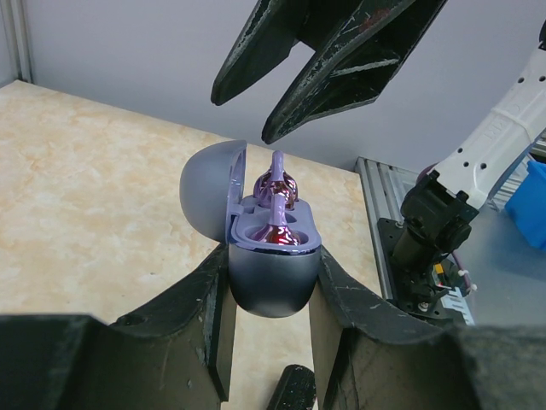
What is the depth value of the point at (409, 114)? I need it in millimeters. Looks like 758 millimeters.
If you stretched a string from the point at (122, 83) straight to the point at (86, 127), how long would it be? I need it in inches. Around 6.5 inches, point to point.
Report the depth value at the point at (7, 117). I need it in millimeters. Estimated at 609 millimeters.
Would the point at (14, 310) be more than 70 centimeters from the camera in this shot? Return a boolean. false
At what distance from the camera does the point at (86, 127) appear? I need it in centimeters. Its depth is about 64.6 centimeters.
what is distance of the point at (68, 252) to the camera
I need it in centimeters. 43.5 centimeters, roughly.
